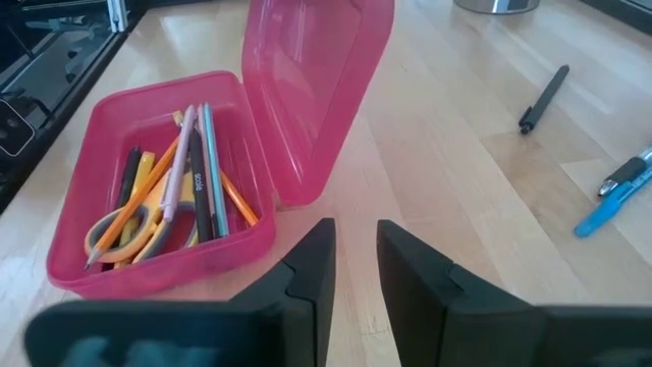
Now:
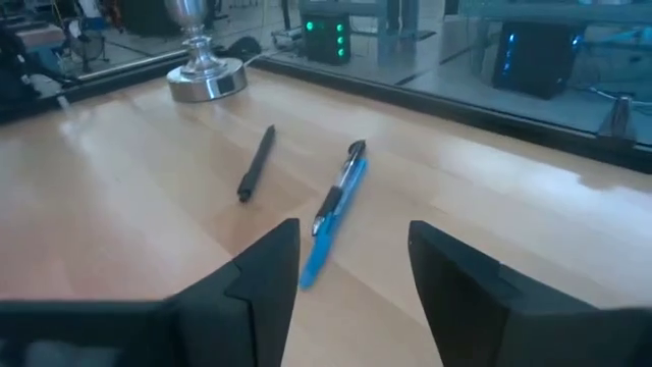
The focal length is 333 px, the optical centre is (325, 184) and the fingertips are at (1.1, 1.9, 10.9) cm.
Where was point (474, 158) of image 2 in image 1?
out of view
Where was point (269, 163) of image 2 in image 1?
[553, 104]
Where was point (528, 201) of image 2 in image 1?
out of view
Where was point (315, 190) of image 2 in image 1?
[606, 152]
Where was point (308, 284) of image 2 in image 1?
[584, 235]
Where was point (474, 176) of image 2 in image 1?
out of view
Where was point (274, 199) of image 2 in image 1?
[556, 143]
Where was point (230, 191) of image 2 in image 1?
[511, 118]
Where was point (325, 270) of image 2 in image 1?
[604, 231]
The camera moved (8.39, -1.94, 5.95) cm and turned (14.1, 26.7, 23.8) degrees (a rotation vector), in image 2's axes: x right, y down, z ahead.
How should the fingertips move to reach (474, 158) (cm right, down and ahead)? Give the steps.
In image 1: out of view, so can't triangulate
Estimated depth ≈ 32.4 cm
Right of the camera = (x - centre x) * depth / focal length = (474 - 325) * 32.4 / 333 = 14.5 cm
Down from the camera = (y - centre y) * depth / focal length = (158 - 184) * 32.4 / 333 = -2.5 cm
Offset = (right, down, depth) - fingertips = (14.5, -2.5, 32.4) - (1.1, 1.9, 10.9) = (13.4, -4.4, 21.5) cm
Would the fingertips close on that exact spot? no
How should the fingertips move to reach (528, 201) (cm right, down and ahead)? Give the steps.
In image 1: out of view, so can't triangulate
Estimated depth ≈ 26.4 cm
Right of the camera ≈ 16.3 cm
Down from the camera ≈ 1.3 cm
Offset = (right, down, depth) - fingertips = (16.3, 1.3, 26.4) - (1.1, 1.9, 10.9) = (15.2, -0.6, 15.5) cm
Would the fingertips close on that exact spot? no
